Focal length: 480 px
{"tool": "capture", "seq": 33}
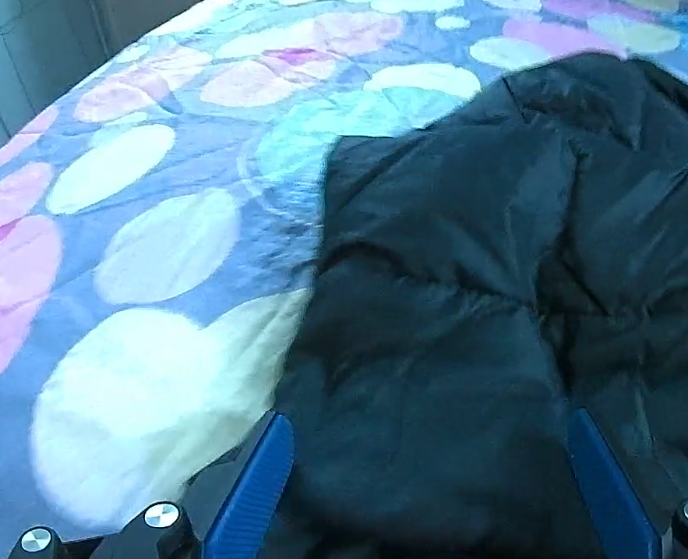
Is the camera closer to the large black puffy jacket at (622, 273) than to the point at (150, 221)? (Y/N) Y.
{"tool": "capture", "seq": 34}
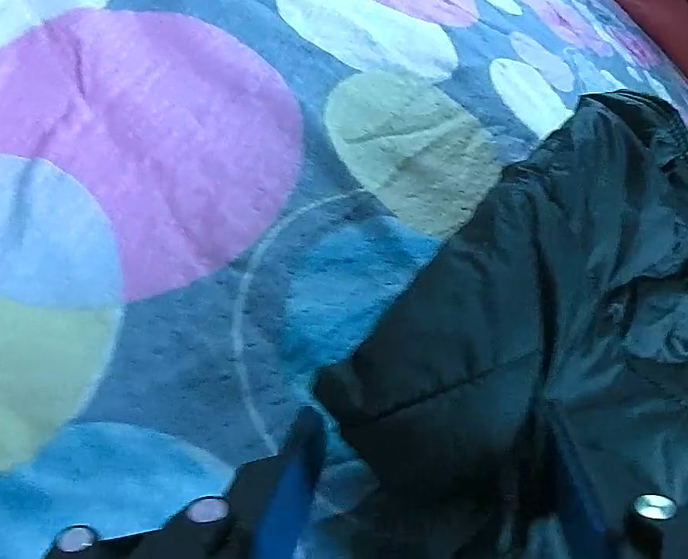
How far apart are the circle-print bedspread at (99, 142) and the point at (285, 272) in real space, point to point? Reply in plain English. Straight line: 8.3 cm.
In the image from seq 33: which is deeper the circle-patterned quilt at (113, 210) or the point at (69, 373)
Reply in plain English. The circle-patterned quilt at (113, 210) sits farther back.
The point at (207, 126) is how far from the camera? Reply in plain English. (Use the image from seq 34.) Depth: 17.3 cm.
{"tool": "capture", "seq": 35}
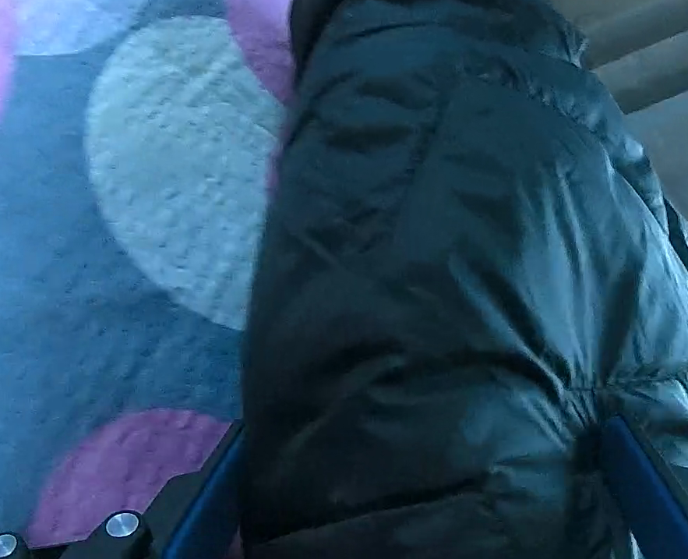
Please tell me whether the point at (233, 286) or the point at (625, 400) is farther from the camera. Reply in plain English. That would be the point at (233, 286).
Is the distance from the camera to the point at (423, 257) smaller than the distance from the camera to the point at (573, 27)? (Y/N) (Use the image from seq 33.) Y.
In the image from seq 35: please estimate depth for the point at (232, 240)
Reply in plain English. 14.0 cm.
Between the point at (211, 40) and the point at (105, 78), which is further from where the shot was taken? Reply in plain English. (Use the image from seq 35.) The point at (211, 40) is the more distant one.
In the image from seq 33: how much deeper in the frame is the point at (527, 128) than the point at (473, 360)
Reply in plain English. 5.3 cm more distance.
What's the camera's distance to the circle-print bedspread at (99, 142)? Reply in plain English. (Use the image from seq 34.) Maybe 14.9 cm.
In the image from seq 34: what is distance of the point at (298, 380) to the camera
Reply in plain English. I'd estimate 14.2 cm.
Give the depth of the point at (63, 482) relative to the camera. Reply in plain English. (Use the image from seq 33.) Its depth is about 14.8 cm.
